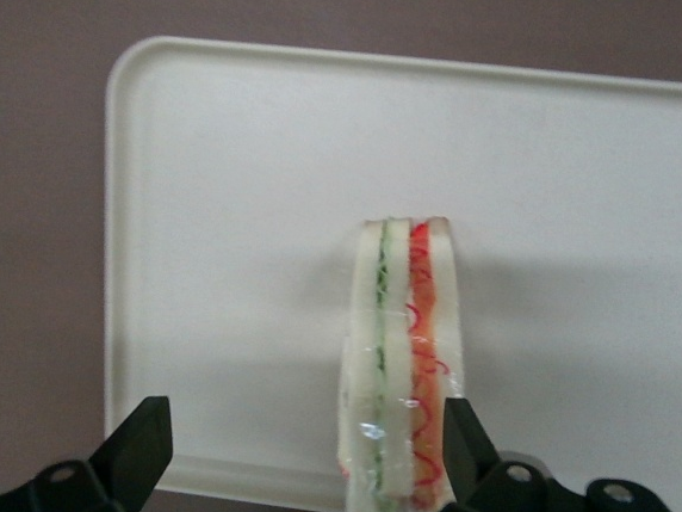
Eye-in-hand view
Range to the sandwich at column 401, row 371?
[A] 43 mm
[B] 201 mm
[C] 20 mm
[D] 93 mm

[B] 201 mm

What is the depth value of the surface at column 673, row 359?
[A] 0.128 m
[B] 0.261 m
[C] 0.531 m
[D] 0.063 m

[B] 0.261 m

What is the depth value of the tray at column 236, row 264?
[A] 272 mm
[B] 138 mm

[A] 272 mm

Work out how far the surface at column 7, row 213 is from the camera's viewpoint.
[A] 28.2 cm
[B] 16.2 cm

[A] 28.2 cm

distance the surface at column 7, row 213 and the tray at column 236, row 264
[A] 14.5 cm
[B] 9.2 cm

[A] 14.5 cm

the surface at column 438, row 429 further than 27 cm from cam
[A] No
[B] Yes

[A] No

